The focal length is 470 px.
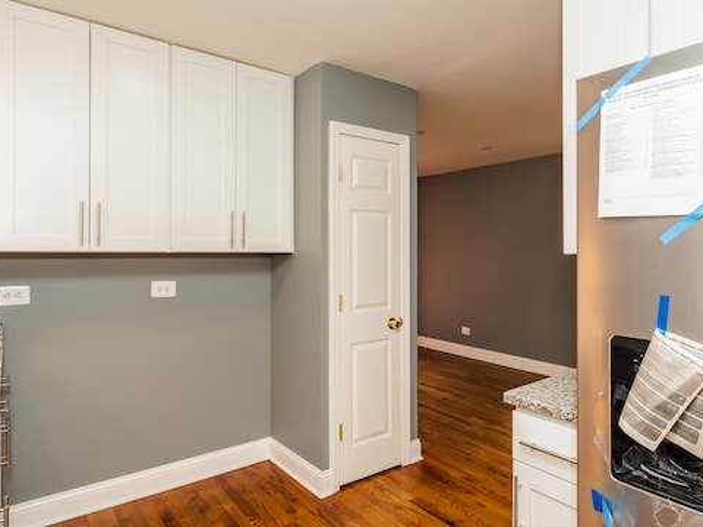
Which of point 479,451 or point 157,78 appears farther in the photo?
point 479,451

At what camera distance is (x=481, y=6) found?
2068mm

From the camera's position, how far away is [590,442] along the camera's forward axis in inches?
43.5

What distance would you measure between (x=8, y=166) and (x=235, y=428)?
1904mm

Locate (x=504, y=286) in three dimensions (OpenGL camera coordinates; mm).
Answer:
(1864, -277, -5619)

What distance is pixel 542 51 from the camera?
250 cm

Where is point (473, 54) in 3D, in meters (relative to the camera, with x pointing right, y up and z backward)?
(0.68, 1.15, -2.57)

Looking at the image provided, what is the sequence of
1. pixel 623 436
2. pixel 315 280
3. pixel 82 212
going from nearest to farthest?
pixel 623 436, pixel 82 212, pixel 315 280

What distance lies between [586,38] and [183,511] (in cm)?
287

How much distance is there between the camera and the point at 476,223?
5990 millimetres

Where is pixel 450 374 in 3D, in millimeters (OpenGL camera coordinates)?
(1131, -1258, -5311)

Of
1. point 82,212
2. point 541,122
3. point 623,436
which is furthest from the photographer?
point 541,122

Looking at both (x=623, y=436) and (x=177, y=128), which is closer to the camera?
(x=623, y=436)

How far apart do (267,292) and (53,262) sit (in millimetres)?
1184

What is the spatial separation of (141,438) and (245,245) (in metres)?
1.25

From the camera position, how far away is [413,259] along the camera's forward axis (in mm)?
3124

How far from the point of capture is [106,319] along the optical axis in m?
2.73

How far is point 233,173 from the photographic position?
2.83 metres

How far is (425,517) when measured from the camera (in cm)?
249

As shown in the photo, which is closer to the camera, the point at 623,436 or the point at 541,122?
the point at 623,436

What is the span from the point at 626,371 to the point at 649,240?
0.30 meters

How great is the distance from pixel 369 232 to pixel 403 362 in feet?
2.90

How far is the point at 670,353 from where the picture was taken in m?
0.92
